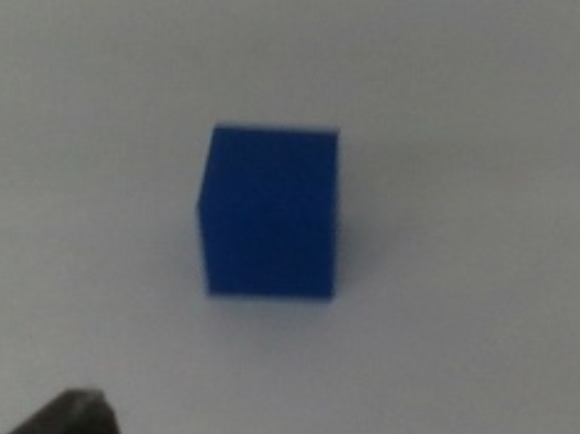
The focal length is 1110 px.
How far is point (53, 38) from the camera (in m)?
0.554
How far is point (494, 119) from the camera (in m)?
0.529
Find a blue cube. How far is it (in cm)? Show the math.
Pixel: (275, 208)
Opposite edges: (264, 296), (272, 129)
Apparent size = √((272 − 264)² + (296 − 129)²) = 167 px
Actual size ≈ 6.6 cm
Distance = focal length × actual size / apparent size = 1110 × 6.6 / 167 = 43.9 cm
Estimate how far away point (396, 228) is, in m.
0.472
